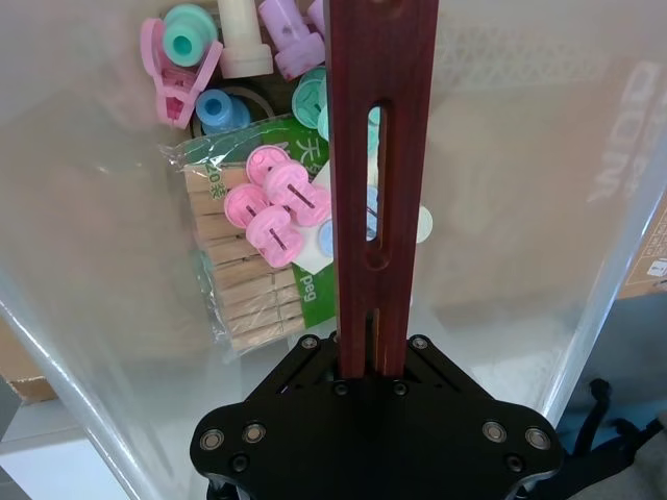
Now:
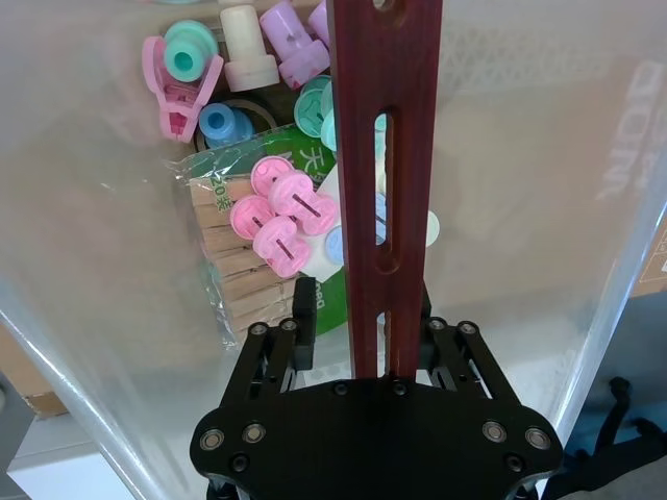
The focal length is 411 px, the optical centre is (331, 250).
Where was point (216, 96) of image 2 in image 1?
[213, 82]
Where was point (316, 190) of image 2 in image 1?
[311, 181]
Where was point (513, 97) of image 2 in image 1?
[510, 96]
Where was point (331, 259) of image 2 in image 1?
[324, 251]
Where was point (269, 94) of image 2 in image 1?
[267, 83]
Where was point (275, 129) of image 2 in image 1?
[272, 118]
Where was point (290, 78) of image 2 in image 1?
[284, 69]
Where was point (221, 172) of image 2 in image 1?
[216, 159]
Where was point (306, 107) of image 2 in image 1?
[305, 98]
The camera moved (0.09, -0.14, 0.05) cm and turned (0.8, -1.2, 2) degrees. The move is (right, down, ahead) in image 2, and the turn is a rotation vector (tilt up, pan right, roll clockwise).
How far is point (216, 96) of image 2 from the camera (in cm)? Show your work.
In image 1: (213, 82)
Lens distortion: small
Corrected for the turn = (213, 82) rotated by (-0.8, 1.2, -2) degrees = (217, 94)
Disparity in y = 94 - 96 = -2 px, too small to triangulate
Depth ≈ 21.5 cm
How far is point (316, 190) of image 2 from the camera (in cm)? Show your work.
In image 1: (311, 181)
Lens distortion: small
Corrected for the turn = (311, 181) rotated by (-0.8, 1.2, -2) degrees = (317, 188)
Disparity in y = 188 - 190 = -2 px, too small to triangulate
Depth ≈ 23.4 cm
